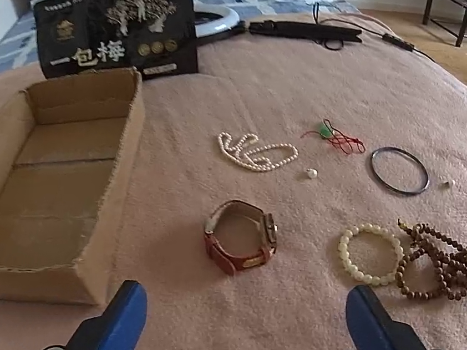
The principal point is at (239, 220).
I need the 3D location of the watch in the camera's coordinate frame (x right, y down, z forward). What is it in m?
[-0.008, 0.048, 0.252]

